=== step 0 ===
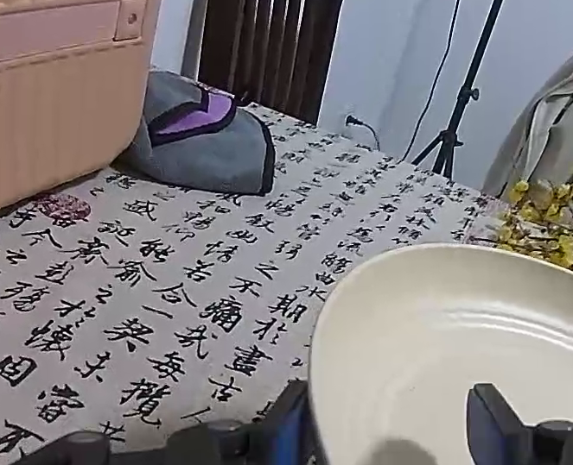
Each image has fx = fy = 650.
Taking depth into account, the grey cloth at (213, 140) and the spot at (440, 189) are 0.233 m apart.
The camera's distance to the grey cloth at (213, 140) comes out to 0.551 m.
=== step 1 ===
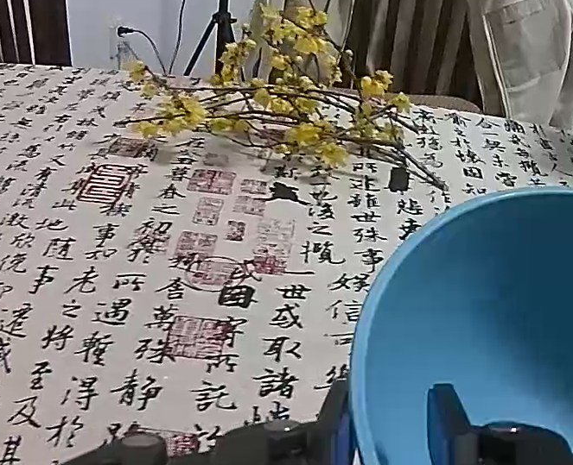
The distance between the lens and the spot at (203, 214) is 0.485 m.
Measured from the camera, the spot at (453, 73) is 1.256 m away.
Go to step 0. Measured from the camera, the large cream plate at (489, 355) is 0.209 m away.
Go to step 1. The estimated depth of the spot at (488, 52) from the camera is 1.172 m.
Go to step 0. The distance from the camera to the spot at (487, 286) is 0.228 m.
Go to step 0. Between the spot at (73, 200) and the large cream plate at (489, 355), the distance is 0.331 m.
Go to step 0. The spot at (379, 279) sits 0.199 m from the camera.
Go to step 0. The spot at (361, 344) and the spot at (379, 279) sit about 0.024 m from each other.
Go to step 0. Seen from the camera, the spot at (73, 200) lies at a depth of 0.446 m.
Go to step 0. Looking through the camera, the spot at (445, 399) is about 0.186 m away.
